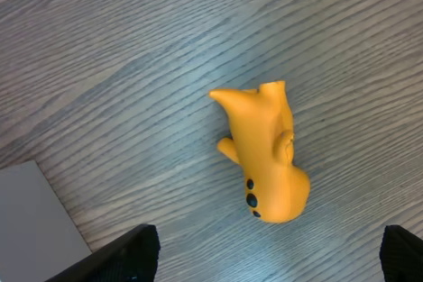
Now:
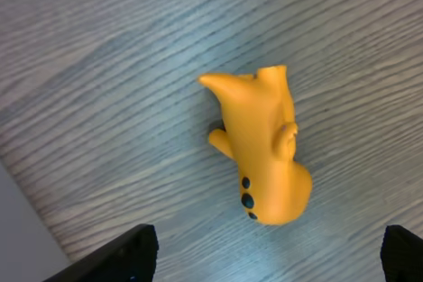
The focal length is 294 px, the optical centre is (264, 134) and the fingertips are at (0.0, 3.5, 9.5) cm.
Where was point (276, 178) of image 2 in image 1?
[277, 180]
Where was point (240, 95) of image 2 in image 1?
[244, 108]
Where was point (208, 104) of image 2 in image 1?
[217, 116]
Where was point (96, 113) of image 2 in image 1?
[119, 124]
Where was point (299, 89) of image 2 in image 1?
[298, 101]
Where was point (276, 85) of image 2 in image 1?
[276, 98]
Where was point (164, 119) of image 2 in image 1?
[178, 129]
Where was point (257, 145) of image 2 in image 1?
[259, 151]
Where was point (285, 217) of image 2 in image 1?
[286, 215]
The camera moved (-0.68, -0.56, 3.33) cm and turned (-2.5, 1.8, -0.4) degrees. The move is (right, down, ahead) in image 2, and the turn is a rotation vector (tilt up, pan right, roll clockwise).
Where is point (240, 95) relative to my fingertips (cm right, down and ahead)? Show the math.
Same point in image 1: (244, 108)
Lens distortion: small
With the camera's turn undone = (244, 108) rotated by (2.5, -1.8, 0.4) degrees = (235, 95)
Disparity in x = 235 - 240 = -5 px, too small to triangulate
Estimated depth ~ 22.5 cm
Right of the camera = (x - centre x) * depth / focal length = (240 - 264) * 22.5 / 294 = -1.8 cm
Down from the camera = (y - centre y) * depth / focal length = (95 - 134) * 22.5 / 294 = -3.0 cm
Offset = (right, down, depth) - fingertips = (-1.8, -3.0, 22.5) - (0.0, 3.5, 9.5) = (-1.8, -6.5, 13.0) cm
Is that point where the fingertips would close? no
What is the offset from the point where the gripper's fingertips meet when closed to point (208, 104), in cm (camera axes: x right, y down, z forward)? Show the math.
Same point in image 1: (217, 116)
Lens distortion: small
With the camera's turn undone = (217, 116) rotated by (2.5, -1.8, 0.4) degrees = (207, 103)
Disparity in x = 207 - 208 = -1 px, too small to triangulate
Estimated depth ~ 28.0 cm
Right of the camera = (x - centre x) * depth / focal length = (208 - 264) * 28.0 / 294 = -5.3 cm
Down from the camera = (y - centre y) * depth / focal length = (104 - 134) * 28.0 / 294 = -2.9 cm
Offset = (right, down, depth) - fingertips = (-5.3, -2.9, 28.0) - (0.0, 3.5, 9.5) = (-5.3, -6.4, 18.5) cm
Is that point where the fingertips would close? no
